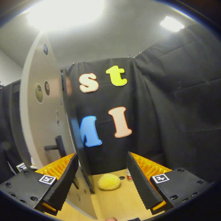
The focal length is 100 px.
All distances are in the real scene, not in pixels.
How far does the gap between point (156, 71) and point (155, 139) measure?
0.701 meters

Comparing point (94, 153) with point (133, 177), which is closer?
point (133, 177)

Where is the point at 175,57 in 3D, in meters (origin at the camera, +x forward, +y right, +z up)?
(0.635, 0.590, 0.544)

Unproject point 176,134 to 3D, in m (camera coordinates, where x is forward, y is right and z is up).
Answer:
(0.702, 0.566, -0.225)

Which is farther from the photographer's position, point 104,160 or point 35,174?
point 104,160

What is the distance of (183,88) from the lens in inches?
24.64

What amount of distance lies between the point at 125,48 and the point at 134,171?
1330mm

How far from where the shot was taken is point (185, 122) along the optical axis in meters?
0.644

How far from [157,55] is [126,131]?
0.888m

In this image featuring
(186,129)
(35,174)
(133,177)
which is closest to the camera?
(35,174)

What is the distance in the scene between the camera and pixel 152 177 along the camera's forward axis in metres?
0.067

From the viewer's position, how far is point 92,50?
967 millimetres

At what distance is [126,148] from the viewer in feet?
2.599

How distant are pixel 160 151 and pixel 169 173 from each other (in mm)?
904

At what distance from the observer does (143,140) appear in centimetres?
80.0

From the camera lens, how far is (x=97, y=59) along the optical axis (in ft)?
3.095

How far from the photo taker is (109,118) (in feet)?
2.709
